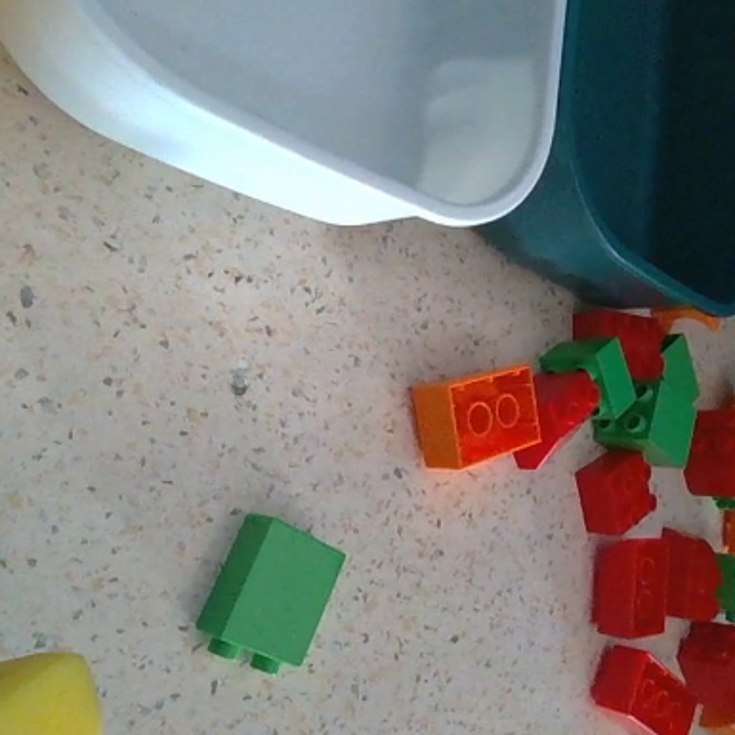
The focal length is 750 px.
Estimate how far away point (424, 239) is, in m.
0.290
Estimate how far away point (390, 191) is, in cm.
19.3
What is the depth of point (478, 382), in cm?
28.3
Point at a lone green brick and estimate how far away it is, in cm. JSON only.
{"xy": [270, 592], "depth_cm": 22.4}
